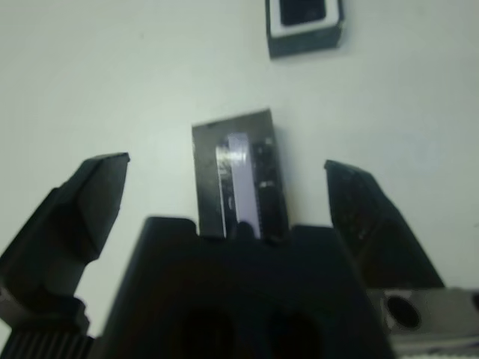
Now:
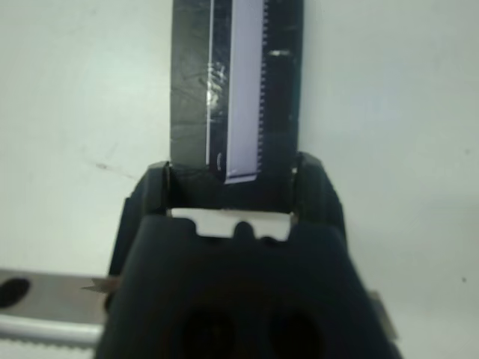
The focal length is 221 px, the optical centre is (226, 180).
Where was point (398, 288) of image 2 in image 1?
out of view
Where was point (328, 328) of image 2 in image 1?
on the gripper
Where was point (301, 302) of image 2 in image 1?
on the gripper
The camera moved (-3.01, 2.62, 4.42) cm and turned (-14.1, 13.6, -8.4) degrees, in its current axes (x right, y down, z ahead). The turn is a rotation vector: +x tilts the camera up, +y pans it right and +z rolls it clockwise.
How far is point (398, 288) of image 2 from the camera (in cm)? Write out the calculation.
Match in image 1: out of view, so can't triangulate
Estimated depth ≈ 12.6 cm
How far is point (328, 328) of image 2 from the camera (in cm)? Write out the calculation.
Match in image 1: it moves with the camera, so can't triangulate
Estimated depth ≈ 3.7 cm
